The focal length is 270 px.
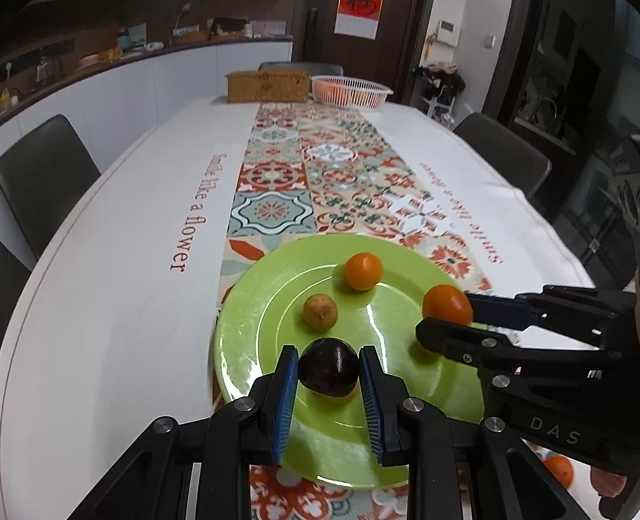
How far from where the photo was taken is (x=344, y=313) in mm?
221

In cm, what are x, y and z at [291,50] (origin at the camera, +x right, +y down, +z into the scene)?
(-18.8, -130.8, 132.3)

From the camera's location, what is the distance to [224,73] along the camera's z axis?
1.346m

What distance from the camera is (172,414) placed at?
0.493 ft

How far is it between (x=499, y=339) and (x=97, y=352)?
0.941ft

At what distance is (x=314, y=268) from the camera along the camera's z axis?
243mm

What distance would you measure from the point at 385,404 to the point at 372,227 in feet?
0.851

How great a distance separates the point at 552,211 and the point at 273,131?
56.39 inches

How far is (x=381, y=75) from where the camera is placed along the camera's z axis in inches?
73.11

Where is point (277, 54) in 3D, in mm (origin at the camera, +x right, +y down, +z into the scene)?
(-271, -1284, 1330)

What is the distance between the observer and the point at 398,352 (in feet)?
0.655

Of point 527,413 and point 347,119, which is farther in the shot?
point 347,119

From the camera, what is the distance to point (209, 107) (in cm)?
69.2

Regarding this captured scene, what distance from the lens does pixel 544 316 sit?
0.362 feet

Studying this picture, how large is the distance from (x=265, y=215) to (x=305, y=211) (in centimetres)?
4.8

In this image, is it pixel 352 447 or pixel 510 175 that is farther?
pixel 510 175

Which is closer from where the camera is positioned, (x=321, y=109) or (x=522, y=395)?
(x=522, y=395)

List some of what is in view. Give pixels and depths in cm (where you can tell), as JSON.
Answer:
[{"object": "long white table", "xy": [108, 248], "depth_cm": 25.6}, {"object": "dark plum", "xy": [328, 366], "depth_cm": 10.9}, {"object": "red wall hanging", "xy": [357, 8]}]
